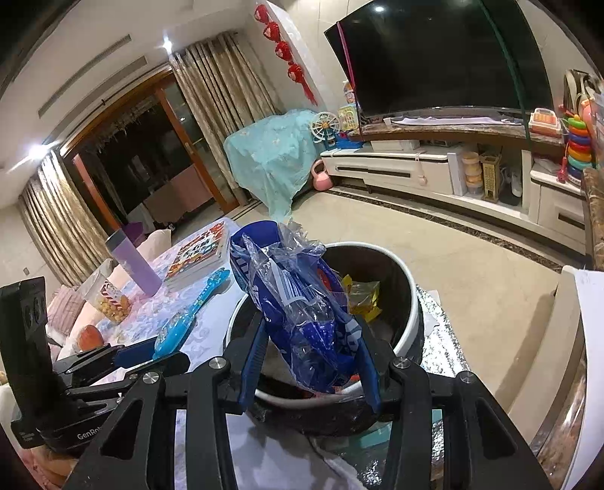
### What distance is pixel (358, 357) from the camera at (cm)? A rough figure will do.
9 cm

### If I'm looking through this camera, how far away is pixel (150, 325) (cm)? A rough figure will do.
39 cm

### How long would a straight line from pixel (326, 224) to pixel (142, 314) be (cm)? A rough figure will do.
123 cm

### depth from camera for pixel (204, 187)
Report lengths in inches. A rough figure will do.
141 in

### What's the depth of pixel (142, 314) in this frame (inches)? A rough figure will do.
18 in

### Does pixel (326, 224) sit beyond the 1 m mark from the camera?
Yes

